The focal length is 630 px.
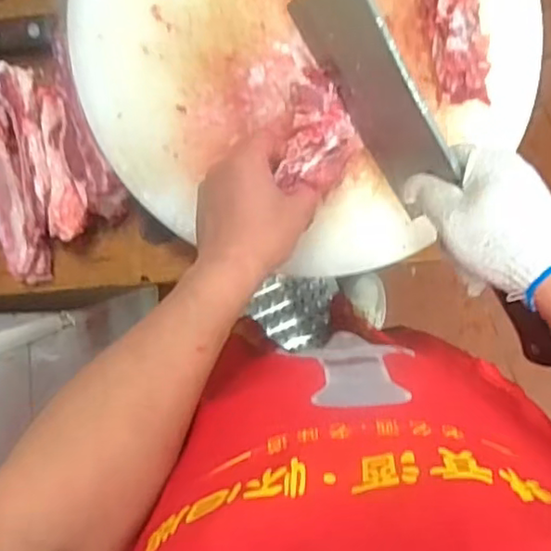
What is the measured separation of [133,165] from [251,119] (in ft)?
0.37

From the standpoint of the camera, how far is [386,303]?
4.703ft

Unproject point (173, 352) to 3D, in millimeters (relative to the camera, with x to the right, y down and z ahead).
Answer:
(-66, 53, 417)

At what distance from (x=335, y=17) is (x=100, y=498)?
37.5 cm

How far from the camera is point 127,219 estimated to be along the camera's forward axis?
2.106 ft

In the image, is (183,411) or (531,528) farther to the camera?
(183,411)

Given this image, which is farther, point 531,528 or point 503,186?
point 503,186

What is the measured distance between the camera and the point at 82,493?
341 millimetres

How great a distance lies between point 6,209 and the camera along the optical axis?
0.63m

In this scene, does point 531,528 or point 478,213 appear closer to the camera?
point 531,528

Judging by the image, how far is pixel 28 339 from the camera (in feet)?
1.75

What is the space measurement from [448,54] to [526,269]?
9.23 inches

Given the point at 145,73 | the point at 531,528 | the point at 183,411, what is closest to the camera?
the point at 531,528

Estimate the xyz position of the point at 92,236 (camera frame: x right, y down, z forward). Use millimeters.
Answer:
(-181, -36, 642)

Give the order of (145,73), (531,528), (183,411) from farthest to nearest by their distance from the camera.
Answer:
(145,73), (183,411), (531,528)

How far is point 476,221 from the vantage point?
0.42 m

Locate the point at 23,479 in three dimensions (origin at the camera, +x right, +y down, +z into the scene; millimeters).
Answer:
(-134, 110, 332)

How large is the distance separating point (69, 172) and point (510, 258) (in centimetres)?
41.2

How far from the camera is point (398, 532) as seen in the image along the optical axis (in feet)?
0.86

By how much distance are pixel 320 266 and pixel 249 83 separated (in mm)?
173

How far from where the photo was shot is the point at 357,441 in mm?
325

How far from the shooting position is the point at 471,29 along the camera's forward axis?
0.53 metres

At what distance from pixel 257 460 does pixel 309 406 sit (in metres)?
0.05
